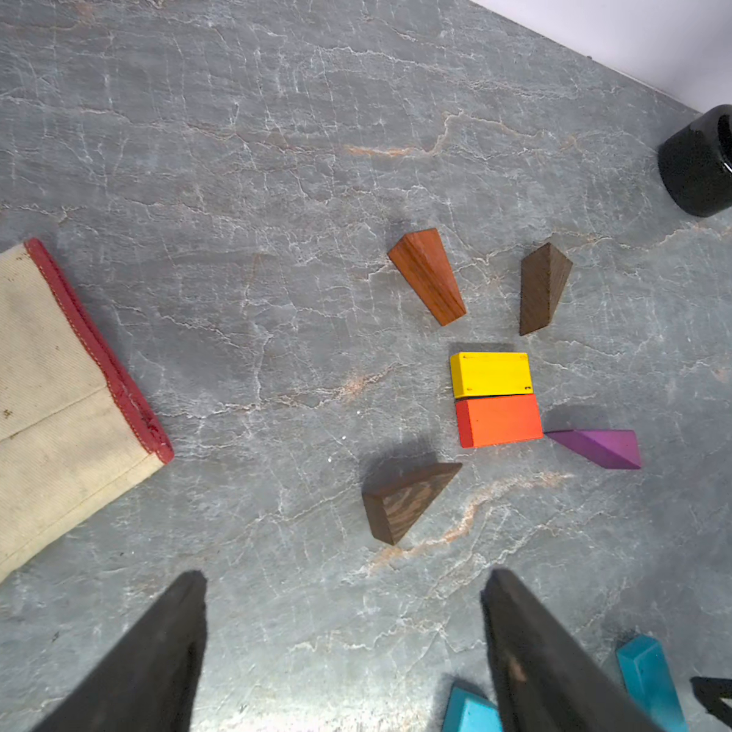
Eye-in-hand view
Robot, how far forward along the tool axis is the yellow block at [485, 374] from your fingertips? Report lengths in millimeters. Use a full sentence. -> The gripper's remaining advance to be level with the yellow block at [485, 374] is 191 mm.
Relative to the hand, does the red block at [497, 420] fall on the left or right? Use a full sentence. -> Relative to my fingers, the red block at [497, 420] is on my right.
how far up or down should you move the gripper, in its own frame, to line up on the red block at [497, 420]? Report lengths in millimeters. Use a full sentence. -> The up/down offset of the red block at [497, 420] from the tool axis, in the tool frame, is 74 mm down.
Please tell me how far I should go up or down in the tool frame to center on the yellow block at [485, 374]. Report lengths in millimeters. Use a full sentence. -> The up/down offset of the yellow block at [485, 374] from the tool axis, in the tool frame, is 50 mm down.
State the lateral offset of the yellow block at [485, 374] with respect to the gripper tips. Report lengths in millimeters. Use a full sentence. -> The lateral offset of the yellow block at [485, 374] from the gripper fingertips is 103 mm to the right.
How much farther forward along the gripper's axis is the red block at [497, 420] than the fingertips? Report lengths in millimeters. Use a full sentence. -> The red block at [497, 420] lies ahead of the gripper tips, along the gripper axis, by 173 mm.
